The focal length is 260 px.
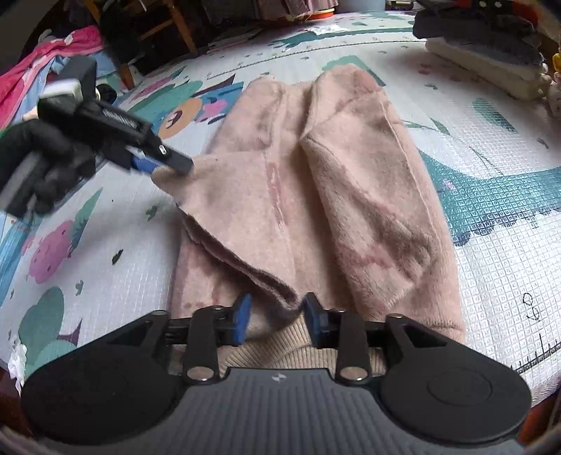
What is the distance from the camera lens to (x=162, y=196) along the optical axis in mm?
333

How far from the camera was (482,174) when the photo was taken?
0.212m

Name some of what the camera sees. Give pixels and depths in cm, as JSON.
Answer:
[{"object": "play mat", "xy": [491, 245], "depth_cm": 17.0}]

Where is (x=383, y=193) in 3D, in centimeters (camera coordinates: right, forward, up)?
(8.8, 19.8, 3.6)

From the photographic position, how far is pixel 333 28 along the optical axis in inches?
27.05

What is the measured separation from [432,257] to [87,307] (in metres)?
0.369

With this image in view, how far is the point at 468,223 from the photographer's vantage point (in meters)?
0.189

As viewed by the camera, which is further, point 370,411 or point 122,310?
point 122,310

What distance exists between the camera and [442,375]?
0.154 feet

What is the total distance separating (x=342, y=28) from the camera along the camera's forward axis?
2.153 feet

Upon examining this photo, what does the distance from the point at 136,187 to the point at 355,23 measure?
0.965 meters

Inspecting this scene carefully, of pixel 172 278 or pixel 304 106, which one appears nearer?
pixel 172 278

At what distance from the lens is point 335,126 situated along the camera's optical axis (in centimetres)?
25.8

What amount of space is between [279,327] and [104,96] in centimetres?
57.1

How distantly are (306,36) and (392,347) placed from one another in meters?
0.916

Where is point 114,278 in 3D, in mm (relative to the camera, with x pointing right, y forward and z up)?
(-199, 274, -50)

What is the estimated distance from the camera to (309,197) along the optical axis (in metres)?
0.245

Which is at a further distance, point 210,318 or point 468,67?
point 468,67
